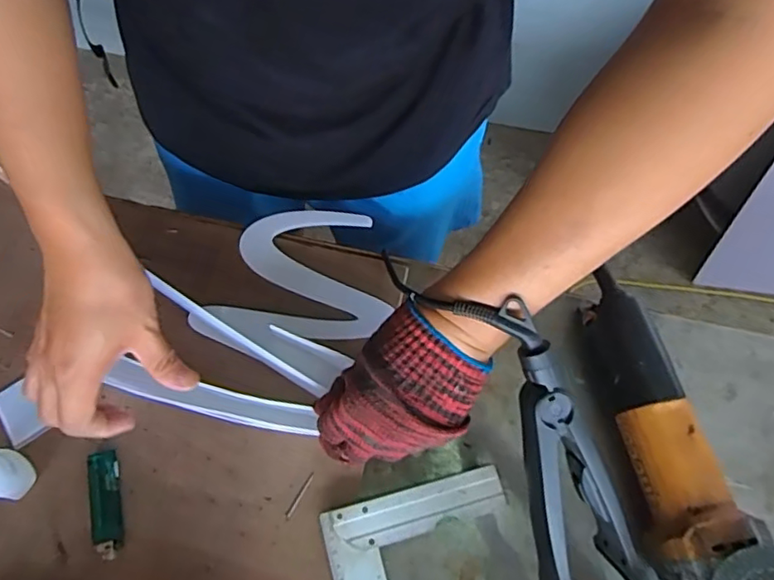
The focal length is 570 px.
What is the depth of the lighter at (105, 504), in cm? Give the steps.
Edge pixels: (101, 448), (108, 559)
Actual span: about 9.0 cm
Apparent span = sqrt((108 - 101)^2 + (559 - 448)^2) = 111 px
Depth = focal length * actual span / apparent span = 570 * 9.0 / 111 = 46.2 cm
